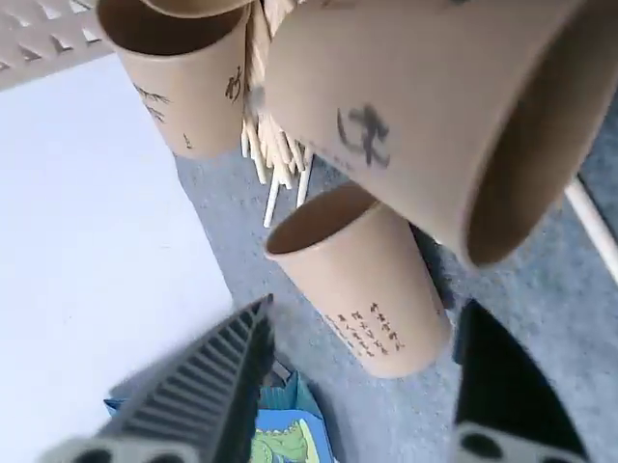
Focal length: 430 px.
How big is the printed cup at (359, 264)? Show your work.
Real size ≈ 10.6 cm
Endpoints: (306, 202), (438, 355)
Apparent size = √((438 - 306)² + (355 - 202)²) = 202 px
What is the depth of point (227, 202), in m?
0.439
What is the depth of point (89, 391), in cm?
53.0
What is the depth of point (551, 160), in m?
0.127
